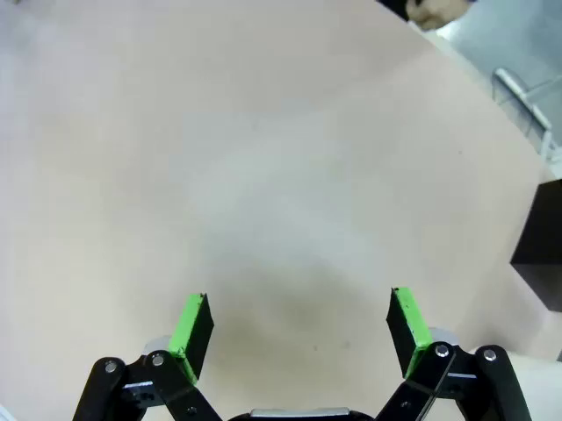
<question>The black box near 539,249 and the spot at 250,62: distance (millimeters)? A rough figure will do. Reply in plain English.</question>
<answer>Approximately 329 millimetres.</answer>
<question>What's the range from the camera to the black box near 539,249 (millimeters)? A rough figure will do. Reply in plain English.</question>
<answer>About 244 millimetres from the camera.</answer>
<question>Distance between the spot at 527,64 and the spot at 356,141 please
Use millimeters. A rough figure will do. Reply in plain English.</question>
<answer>I'd say 1940 millimetres.</answer>
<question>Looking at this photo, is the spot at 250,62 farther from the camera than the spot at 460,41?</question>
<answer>Nope.</answer>
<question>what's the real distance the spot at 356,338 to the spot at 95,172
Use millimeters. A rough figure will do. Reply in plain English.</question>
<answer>Best guess: 259 millimetres.</answer>
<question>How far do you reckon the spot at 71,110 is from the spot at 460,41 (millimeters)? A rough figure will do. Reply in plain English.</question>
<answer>About 1742 millimetres.</answer>
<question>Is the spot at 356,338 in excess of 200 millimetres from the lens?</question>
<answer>Yep.</answer>
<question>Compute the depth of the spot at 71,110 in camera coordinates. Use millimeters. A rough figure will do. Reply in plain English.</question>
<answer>The camera is 236 millimetres from the spot at 71,110.</answer>
